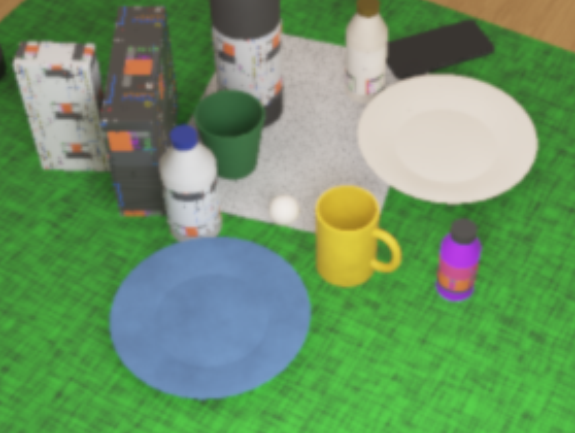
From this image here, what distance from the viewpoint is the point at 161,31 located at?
4.568 feet

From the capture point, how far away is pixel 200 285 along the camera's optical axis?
1337 mm

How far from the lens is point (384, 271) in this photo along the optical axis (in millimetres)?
1316

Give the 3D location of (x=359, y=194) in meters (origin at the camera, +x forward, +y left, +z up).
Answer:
(1.310, -0.086, 0.026)

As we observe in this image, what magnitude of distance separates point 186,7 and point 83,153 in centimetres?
35.1

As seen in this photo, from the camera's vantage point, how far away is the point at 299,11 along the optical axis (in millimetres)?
1675

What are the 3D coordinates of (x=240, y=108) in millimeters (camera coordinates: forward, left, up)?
(1448, 60, 139)

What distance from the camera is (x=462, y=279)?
128.6 centimetres

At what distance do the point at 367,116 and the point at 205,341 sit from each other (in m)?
0.407

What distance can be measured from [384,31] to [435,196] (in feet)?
0.776

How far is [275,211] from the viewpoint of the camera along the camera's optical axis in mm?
1375

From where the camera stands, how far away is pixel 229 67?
143.5 centimetres

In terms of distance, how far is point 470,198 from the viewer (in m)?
1.396

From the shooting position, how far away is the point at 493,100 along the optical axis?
59.86 inches

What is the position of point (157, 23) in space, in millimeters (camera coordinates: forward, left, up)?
(1403, 160, 238)
